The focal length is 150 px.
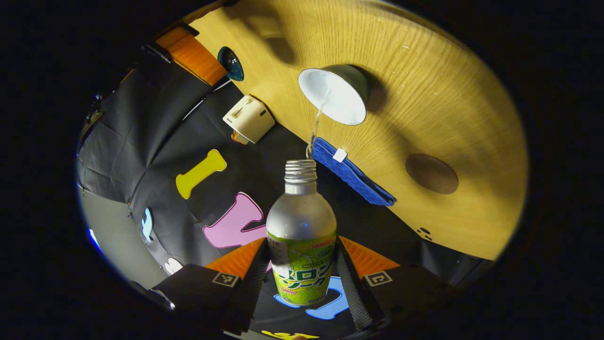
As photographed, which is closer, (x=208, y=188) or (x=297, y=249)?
(x=297, y=249)

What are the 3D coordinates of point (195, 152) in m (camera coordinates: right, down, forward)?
(-0.524, -0.113, 0.605)

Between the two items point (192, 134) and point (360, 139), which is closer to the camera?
point (360, 139)

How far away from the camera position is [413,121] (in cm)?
13.0

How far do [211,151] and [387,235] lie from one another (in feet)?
2.858

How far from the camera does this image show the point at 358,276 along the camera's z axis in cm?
7.1

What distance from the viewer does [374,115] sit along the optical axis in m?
0.180

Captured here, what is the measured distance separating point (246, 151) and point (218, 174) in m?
0.175

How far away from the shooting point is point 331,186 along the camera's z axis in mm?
542

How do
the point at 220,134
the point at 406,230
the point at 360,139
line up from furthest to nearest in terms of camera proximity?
the point at 220,134, the point at 406,230, the point at 360,139

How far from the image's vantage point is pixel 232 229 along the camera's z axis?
52.1 cm

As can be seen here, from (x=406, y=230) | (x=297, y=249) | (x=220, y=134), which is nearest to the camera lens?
(x=297, y=249)

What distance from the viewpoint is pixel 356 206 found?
51.4 cm

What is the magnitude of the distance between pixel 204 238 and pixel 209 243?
0.116ft

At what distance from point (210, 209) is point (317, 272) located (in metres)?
0.632

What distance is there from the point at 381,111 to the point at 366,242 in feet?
1.690

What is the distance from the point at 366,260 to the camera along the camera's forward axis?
0.088m

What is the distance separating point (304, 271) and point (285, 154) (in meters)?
0.534

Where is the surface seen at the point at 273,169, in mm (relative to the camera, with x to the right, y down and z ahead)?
(-111, -14, 588)

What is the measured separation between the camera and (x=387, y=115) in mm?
159

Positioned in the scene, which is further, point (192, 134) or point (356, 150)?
point (192, 134)

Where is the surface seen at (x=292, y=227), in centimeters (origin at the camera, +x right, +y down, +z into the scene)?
(-0.6, 4.4, 10.1)

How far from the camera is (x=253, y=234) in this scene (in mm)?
507
